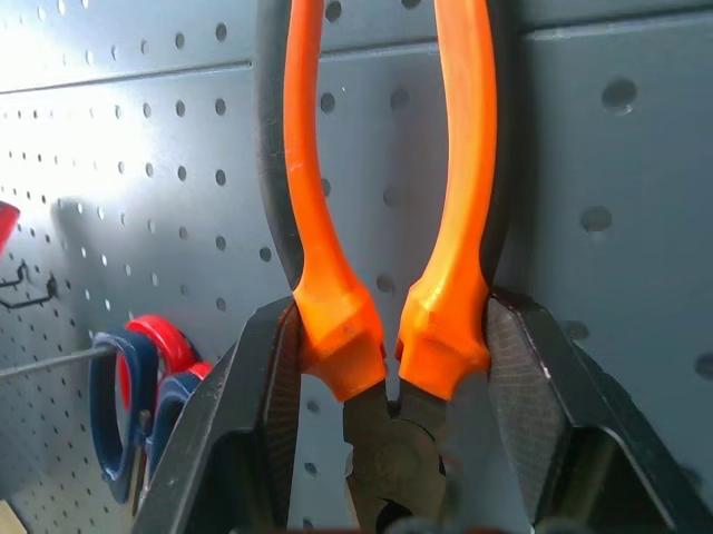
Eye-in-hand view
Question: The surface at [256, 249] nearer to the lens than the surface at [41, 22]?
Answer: yes

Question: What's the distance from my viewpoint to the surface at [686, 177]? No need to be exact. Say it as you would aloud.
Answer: eight centimetres

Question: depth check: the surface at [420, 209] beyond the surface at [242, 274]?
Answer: no

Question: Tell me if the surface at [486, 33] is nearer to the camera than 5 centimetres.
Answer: no

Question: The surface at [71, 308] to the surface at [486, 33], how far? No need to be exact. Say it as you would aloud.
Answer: twenty-seven centimetres

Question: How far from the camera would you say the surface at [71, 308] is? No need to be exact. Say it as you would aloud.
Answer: twenty-six centimetres

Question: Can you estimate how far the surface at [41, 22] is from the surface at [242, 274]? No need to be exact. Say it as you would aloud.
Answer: nineteen centimetres

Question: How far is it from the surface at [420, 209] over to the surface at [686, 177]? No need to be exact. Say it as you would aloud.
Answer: five centimetres

